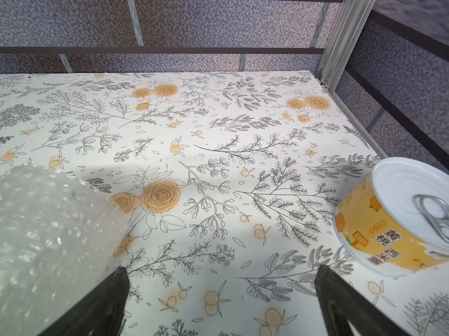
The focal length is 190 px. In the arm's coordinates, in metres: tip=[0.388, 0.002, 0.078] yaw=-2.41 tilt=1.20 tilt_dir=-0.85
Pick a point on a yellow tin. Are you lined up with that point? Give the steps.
Yellow tin: at (403, 215)
Where the gripper would land if lowered vertically: (218, 302)
Gap right in the image ≈ 0.128 m
Gap up in the image ≈ 0.041 m
Image right, in the arm's axes = (cos(yaw), sin(yaw)) = (cos(-2.41), sin(-2.41)) = (-0.744, -0.668)
Image up, in the arm's axes = (-sin(yaw), cos(yaw)) = (0.668, -0.744)
Move = gap right × image right + gap up × image up = 0.128 × (-0.744, -0.668) + 0.041 × (0.668, -0.744) = (-0.068, -0.116) m
Target = tip + move = (0.388, 0.002) + (-0.068, -0.116) = (0.320, -0.114) m
Distance to move = √((-0.068)² + (-0.116)²) = 0.134 m
Lined up (within 0.02 m)? 0.134 ≥ 0.02, so no
